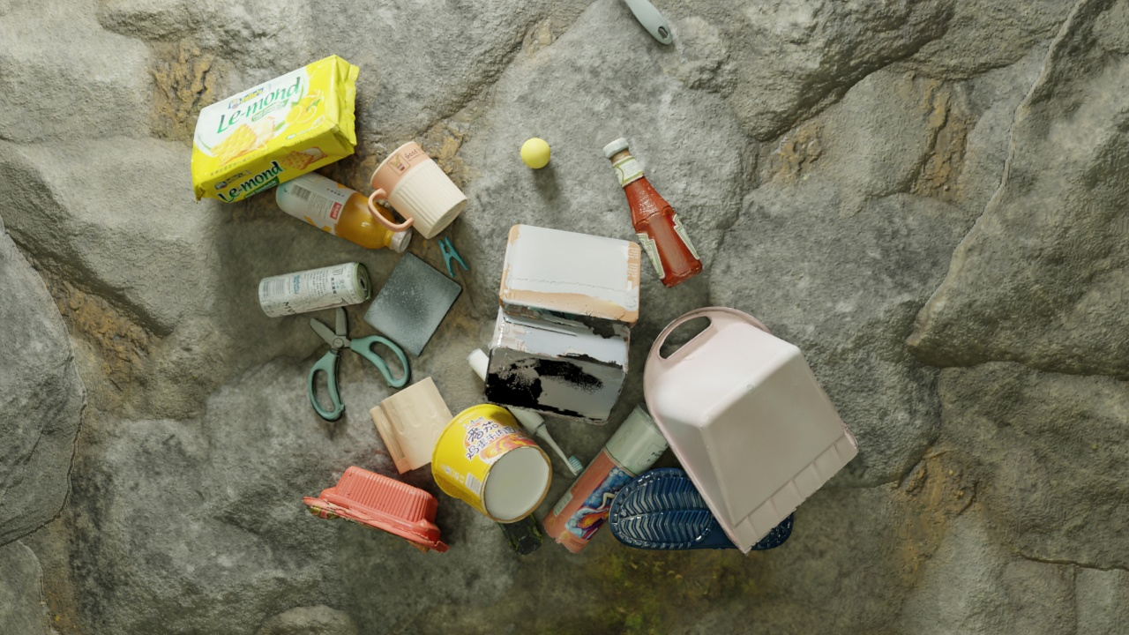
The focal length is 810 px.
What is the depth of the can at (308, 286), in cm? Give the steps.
Edge pixels: (258, 300), (370, 280)
Physical size ≈ 15.9 cm
Apparent size = sqrt((370 - 258)^2 + (300 - 280)^2) = 114 px
Distance = focal length * physical size / apparent size = 810 * 15.9 / 114 = 113.0 cm
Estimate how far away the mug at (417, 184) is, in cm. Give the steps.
Edge pixels: (381, 163), (443, 230)
Physical size ≈ 12.2 cm
Apparent size = sqrt((443 - 381)^2 + (230 - 163)^2) = 91 px
Distance = focal length * physical size / apparent size = 810 * 12.2 / 91 = 108.6 cm
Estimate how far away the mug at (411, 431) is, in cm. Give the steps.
Edge pixels: (394, 393), (429, 463)
Physical size ≈ 10.9 cm
Apparent size = sqrt((429 - 394)^2 + (463 - 393)^2) = 78 px
Distance = focal length * physical size / apparent size = 810 * 10.9 / 78 = 113.2 cm
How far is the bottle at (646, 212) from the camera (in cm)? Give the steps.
Edge pixels: (611, 141), (685, 280)
Physical size ≈ 20.8 cm
Apparent size = sqrt((685 - 611)^2 + (280 - 141)^2) = 157 px
Distance = focal length * physical size / apparent size = 810 * 20.8 / 157 = 107.3 cm
